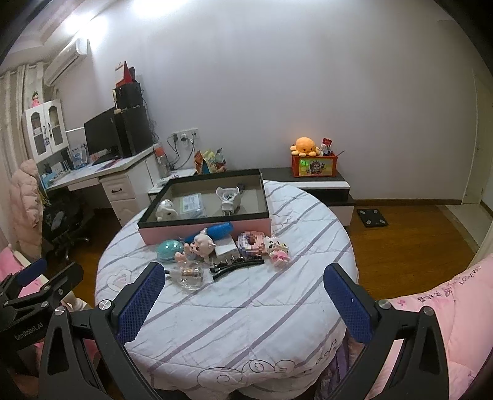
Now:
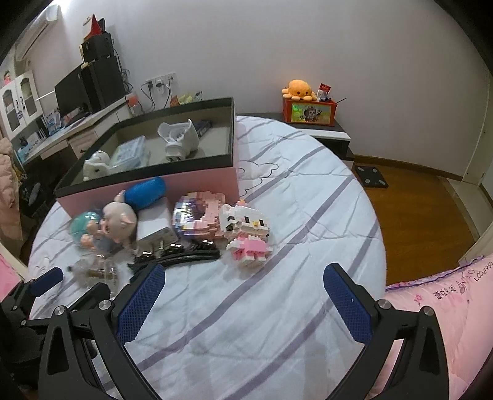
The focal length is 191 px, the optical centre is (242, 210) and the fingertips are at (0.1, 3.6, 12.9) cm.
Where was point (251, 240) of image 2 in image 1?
[281, 252]
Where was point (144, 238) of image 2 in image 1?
[222, 254]
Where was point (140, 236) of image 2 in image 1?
[218, 253]
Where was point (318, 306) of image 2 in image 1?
[315, 280]
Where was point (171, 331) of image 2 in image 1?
[241, 297]
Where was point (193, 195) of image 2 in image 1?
[248, 232]
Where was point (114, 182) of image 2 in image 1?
[193, 223]
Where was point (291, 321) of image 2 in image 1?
[302, 287]
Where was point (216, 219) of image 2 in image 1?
[262, 244]
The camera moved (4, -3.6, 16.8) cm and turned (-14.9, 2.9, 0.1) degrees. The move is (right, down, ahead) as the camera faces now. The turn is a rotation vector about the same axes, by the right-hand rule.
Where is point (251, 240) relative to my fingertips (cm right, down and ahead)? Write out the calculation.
Match in image 1: (281, 252)
Lens distortion: small
Corrected for the turn = (281, 252) rotated by (14.9, -2.9, -0.1) degrees = (270, 201)
Disparity in y = 201 - 240 = -39 px
Pixels from centre = 201 - 210 = -9 px
Depth = (focal length * move down - pixels from centre * move ahead) / disparity = (191 * (-3.6) - (-9) * 16.8) / (-39) = (-687.6 - (-151.2)) / (-39) = -536.4 / (-39) = 13.8 cm
Right of the camera = (x - centre x) * depth / focal length = (251 - 242) * 13.8 / 191 = 0.7 cm
Down from the camera = (y - centre y) * depth / focal length = (240 - 210) * 13.8 / 191 = 2.2 cm
From the fingertips = (right, down, depth) - fingertips = (0.7, 2.2, 13.8) - (0.1, 3.6, 12.9) = (0.6, -1.4, 0.9) cm
Between the fingers? maybe
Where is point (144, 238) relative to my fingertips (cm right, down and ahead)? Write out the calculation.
Match in image 1: (222, 254)
Lens distortion: too large to triangulate
Estimated depth ~ 16.1 cm
Right of the camera ~ -9.2 cm
Down from the camera ~ 2.6 cm
From the fingertips = (right, down, depth) - fingertips = (-9.2, 2.6, 16.1) - (0.1, 3.6, 12.9) = (-9.3, -1.0, 3.2) cm
Between the fingers? no
